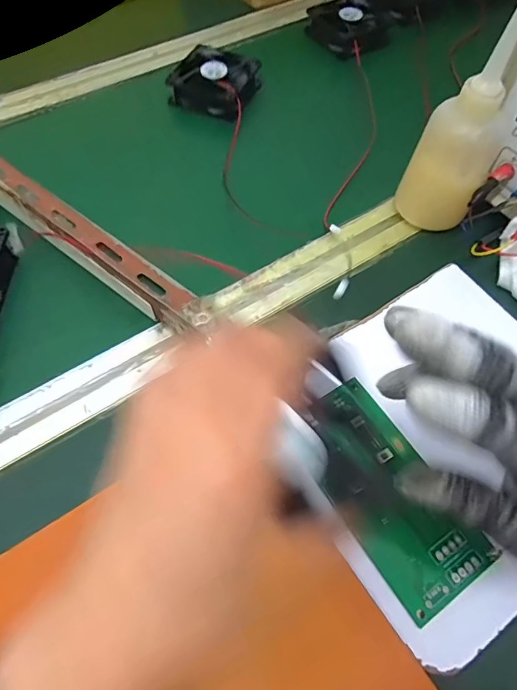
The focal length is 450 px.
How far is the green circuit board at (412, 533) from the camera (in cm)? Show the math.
Edges: (319, 401), (470, 583)
True span ≈ 14.6 cm
Span in pixels = √((470 − 319)² + (583 − 401)²) = 236 px
Depth = focal length × true span ÷ span in pixels = 450 × 14.6 ÷ 236 = 27.8 cm
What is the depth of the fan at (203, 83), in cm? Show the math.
Edges: (171, 71), (255, 94)
True span ≈ 9.5 cm
Span in pixels = √((255 − 171)² + (94 − 71)²) = 87 px
Depth = focal length × true span ÷ span in pixels = 450 × 9.5 ÷ 87 = 49.1 cm
